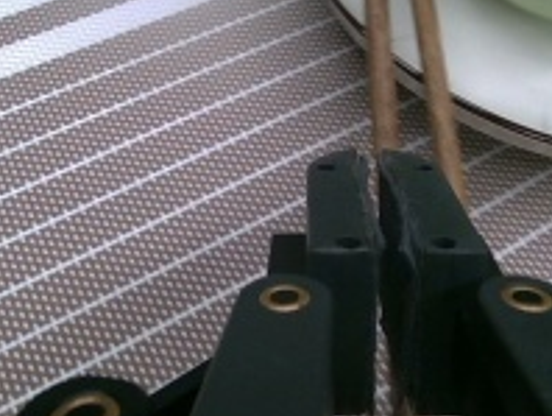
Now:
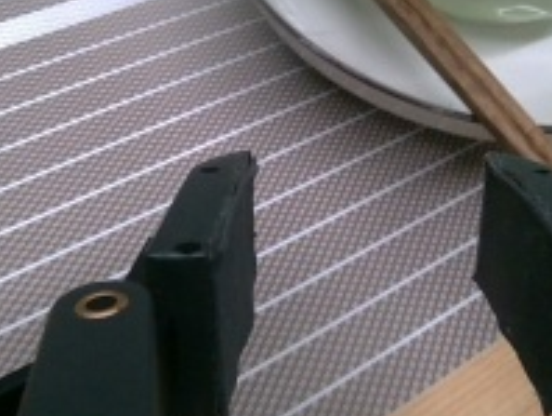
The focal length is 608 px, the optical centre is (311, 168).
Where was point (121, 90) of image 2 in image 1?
[187, 102]
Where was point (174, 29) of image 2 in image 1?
[240, 32]
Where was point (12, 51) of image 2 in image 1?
[73, 59]
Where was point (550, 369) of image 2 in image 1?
on the gripper
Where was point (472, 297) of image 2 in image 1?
out of view
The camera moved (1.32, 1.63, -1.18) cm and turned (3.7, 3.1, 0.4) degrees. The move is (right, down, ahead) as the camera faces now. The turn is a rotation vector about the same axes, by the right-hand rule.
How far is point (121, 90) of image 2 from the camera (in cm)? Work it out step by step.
Same point in image 1: (187, 102)
Lens distortion: small
Corrected for the turn = (187, 102) rotated by (-3.7, -3.1, -0.4) degrees = (153, 142)
Disparity in y = 142 − 90 = 52 px
Pixels from centre = 142 − 168 = -26 px
Depth = (focal length × move down − pixels from centre × move ahead) ÷ disparity = (608 × 1.63 − (-26) × (-1.18)) ÷ 52 = (991.04 − 30.68) ÷ 52 = 960.36 ÷ 52 = 18.5 cm
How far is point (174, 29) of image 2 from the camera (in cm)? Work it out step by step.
Same point in image 1: (240, 32)
Lens distortion: small
Corrected for the turn = (240, 32) rotated by (-3.7, -3.1, -0.4) degrees = (207, 72)
Disparity in y = 72 − 29 = 43 px
Pixels from centre = 72 − 168 = -96 px
Depth = (focal length × move down − pixels from centre × move ahead) ÷ disparity = (608 × 1.63 − (-96) × (-1.18)) ÷ 43 = (991.04 − 113.28) ÷ 43 = 877.76 ÷ 43 = 20.4 cm
